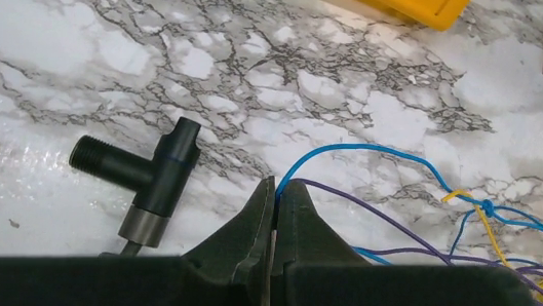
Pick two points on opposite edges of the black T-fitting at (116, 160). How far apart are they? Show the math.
Real size ≈ 6.2 cm
Edges: (78, 143), (182, 190)
Size in pixels = √((182 − 78)² + (190 − 143)²) = 114 px
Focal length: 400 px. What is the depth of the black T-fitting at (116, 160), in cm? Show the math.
Distance = focal length × real size / size in pixels = 400 × 6.2 / 114 = 21.8 cm
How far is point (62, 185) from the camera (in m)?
0.229
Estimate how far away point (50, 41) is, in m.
0.239
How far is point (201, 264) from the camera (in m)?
0.073
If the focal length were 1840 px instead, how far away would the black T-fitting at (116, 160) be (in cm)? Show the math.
Distance = focal length × real size / size in pixels = 1840 × 6.2 / 114 = 100.1 cm
